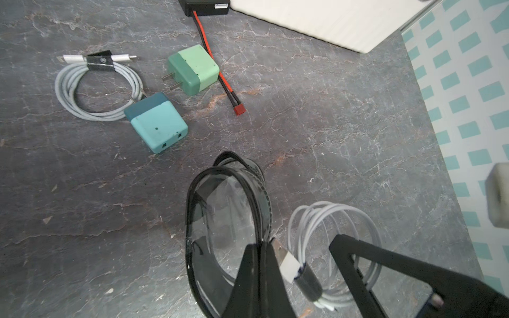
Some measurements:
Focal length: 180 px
<question>Which direction of camera yaw, left or right, would bring the blue-teal adapter at x=157, y=123 closer to the middle of the image?</question>
<answer>left</answer>
<question>Suppose a fan blew on the blue-teal adapter at x=157, y=123 from the side that faces the centre of the picture. Which way would it get pushed, right or left?</question>
<answer>left</answer>
